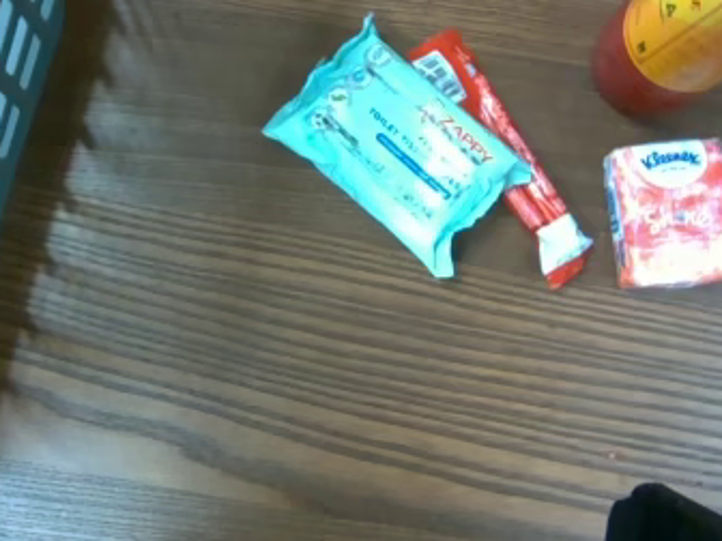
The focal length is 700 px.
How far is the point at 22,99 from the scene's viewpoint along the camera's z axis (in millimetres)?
333

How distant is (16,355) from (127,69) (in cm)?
17.2

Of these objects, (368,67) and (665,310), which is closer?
(368,67)

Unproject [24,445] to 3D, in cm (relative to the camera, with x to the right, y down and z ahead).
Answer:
(-18.5, 9.7, 36.6)

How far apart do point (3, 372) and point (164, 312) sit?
0.315 feet

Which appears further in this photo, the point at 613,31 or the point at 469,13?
the point at 469,13

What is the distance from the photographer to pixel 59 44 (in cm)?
38.0

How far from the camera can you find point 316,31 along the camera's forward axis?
1.288ft

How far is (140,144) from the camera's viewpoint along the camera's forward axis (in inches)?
14.98

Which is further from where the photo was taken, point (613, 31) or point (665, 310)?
point (665, 310)

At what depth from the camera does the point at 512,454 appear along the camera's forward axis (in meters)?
0.388

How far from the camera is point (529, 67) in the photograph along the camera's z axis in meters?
0.401

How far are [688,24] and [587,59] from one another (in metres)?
0.093

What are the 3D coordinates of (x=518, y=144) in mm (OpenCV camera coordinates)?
(84, -68, 388)

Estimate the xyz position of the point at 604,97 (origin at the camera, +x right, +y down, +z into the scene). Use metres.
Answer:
(0.133, -0.096, 0.400)

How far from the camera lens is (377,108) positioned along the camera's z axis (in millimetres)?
361

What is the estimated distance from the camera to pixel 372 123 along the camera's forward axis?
0.361 meters

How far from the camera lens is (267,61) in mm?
389

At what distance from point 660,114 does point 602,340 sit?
13.0cm

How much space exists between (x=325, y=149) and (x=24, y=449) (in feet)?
0.762

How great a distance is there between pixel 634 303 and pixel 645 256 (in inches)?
1.36
